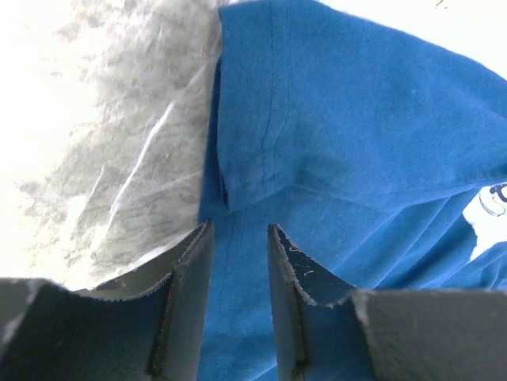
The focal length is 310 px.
the blue cloth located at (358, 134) left/right of gripper: right
the blue cloth depth estimate (centimeters): 14.9
